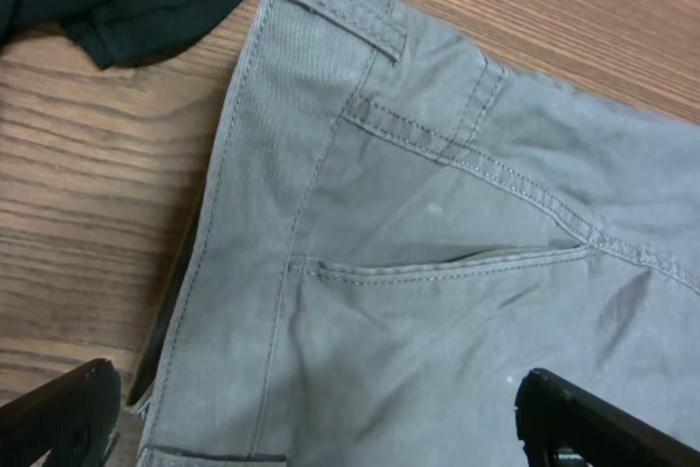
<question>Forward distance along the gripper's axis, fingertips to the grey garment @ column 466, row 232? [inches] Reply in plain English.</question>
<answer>Measured along the approach axis, the fingertips are short of the grey garment @ column 466, row 232 by 5.2 inches.</answer>
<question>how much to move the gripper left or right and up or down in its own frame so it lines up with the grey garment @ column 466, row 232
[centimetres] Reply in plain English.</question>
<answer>The sideways and vertical offset from the gripper's axis to the grey garment @ column 466, row 232 is 7.8 centimetres to the right and 2.6 centimetres down.</answer>
